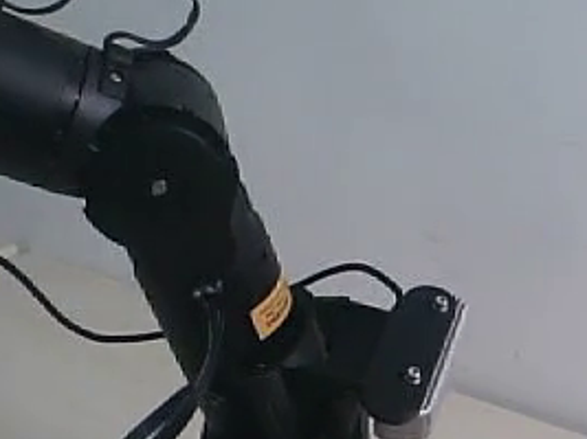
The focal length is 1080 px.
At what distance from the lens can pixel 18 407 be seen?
869mm

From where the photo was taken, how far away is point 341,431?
1.644 ft

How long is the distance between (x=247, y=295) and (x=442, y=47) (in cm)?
42.9

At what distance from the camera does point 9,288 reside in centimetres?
110.9

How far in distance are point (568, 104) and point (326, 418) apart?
15.09 inches

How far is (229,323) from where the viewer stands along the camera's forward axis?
46.2 cm

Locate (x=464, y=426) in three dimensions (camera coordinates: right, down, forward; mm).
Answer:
(135, 164, 845)

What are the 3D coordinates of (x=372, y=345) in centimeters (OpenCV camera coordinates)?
(3.7, 6.0, 50.7)

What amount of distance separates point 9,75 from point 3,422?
0.506 m

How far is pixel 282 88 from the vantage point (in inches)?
36.75

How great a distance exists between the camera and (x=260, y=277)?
462 millimetres

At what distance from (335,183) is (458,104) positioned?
0.143 meters

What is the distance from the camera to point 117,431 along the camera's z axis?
32.78 inches

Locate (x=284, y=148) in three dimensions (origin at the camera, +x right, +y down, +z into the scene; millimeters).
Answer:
(-7, -62, 952)

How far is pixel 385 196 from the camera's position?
0.904m

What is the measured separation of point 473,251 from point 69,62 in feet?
1.692

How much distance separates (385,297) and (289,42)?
232 mm

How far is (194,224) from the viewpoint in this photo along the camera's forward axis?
432mm
